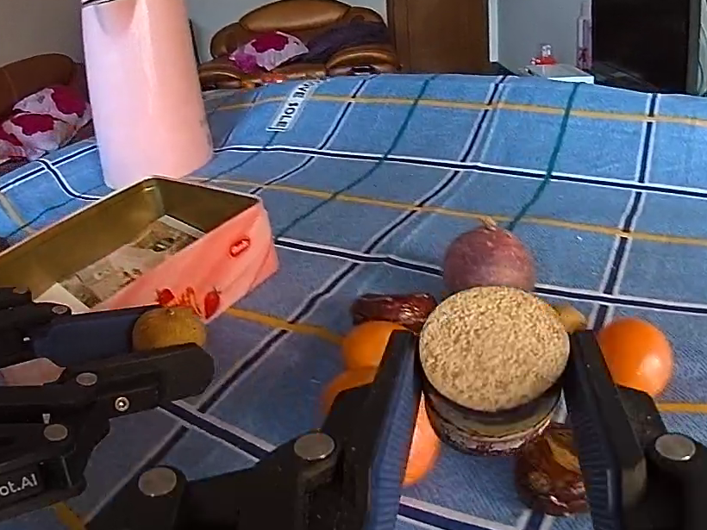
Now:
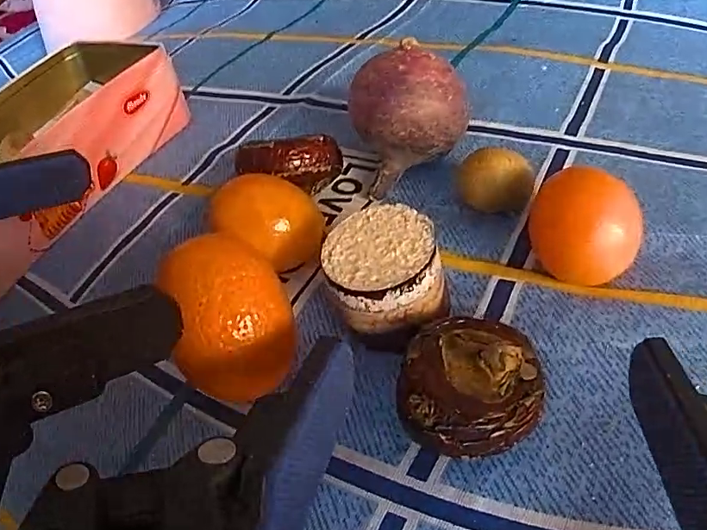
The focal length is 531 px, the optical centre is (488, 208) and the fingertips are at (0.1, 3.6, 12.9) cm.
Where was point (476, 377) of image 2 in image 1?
[572, 457]
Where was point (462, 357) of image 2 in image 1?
[563, 446]
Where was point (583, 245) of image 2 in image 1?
[632, 372]
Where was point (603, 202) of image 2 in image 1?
[641, 341]
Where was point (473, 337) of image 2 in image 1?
[567, 433]
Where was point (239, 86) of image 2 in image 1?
[319, 240]
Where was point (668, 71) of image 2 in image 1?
[678, 237]
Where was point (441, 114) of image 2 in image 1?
[519, 281]
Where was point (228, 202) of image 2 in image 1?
[359, 345]
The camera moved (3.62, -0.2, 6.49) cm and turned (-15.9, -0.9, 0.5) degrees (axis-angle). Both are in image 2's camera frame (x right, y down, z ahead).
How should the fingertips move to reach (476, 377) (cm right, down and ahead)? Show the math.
Same point in image 1: (572, 457)
Lens distortion: too large to triangulate
Estimated depth ~ 11.8 cm
Right of the camera = (x - centre x) * depth / focal length = (476 - 488) * 11.8 / 531 = -0.3 cm
Down from the camera = (y - centre y) * depth / focal length = (377 - 208) * 11.8 / 531 = 3.8 cm
From the fingertips = (right, down, depth) - fingertips = (-0.3, 3.8, 11.8) - (0.1, 3.6, 12.9) = (-0.4, 0.2, -1.1) cm
Between the fingers? yes
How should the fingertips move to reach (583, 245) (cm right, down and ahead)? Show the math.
Same point in image 1: (632, 372)
Lens distortion: too large to triangulate
Estimated depth ~ 15.3 cm
Right of the camera = (x - centre x) * depth / focal length = (583 - 488) * 15.3 / 531 = 2.7 cm
Down from the camera = (y - centre y) * depth / focal length = (245 - 208) * 15.3 / 531 = 1.1 cm
From the fingertips = (right, down, depth) - fingertips = (2.7, 1.1, 15.3) - (0.1, 3.6, 12.9) = (2.6, -2.5, 2.4) cm
Between the fingers? no
